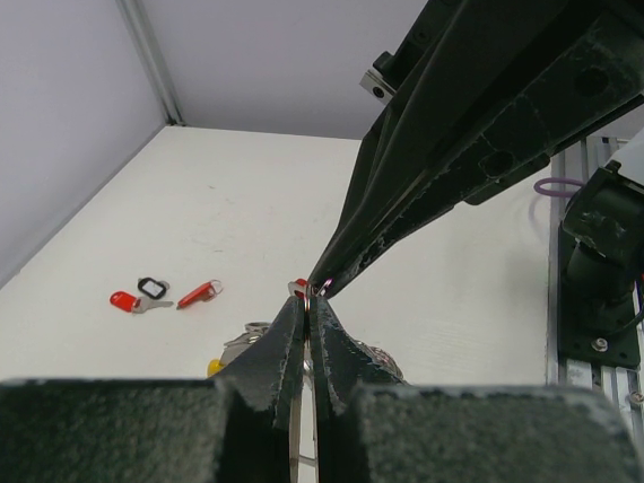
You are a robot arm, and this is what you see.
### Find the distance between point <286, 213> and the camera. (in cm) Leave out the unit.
64.7

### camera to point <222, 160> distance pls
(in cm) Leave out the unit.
76.9

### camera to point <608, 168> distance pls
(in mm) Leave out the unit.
404

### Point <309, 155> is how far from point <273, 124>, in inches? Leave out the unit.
6.7

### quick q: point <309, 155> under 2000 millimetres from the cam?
Yes.

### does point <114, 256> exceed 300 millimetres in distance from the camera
Yes.

